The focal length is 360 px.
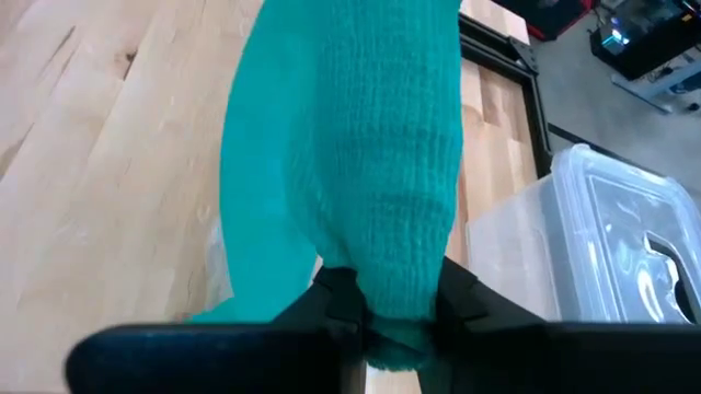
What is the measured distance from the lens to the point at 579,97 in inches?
93.41

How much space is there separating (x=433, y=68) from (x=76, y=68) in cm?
35.9

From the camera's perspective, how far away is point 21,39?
11.80 inches

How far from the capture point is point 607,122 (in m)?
2.42

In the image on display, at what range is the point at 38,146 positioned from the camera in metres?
0.28

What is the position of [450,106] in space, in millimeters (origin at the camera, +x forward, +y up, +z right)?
(78, 19, 22)

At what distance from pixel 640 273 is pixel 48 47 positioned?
54.3cm

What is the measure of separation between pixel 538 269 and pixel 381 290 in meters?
0.31

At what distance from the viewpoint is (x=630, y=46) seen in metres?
2.66

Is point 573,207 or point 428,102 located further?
point 573,207

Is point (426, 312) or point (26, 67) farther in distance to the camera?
point (26, 67)

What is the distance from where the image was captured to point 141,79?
1.087 feet

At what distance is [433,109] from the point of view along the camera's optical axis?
0.249ft

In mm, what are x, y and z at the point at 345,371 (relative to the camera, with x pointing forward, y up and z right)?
(45, -23, -1)

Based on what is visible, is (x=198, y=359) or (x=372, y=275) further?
(x=372, y=275)

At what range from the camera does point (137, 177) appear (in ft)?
0.98

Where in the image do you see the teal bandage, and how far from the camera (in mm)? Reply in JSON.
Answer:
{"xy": [351, 164], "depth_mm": 79}

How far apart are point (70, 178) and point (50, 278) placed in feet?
0.25
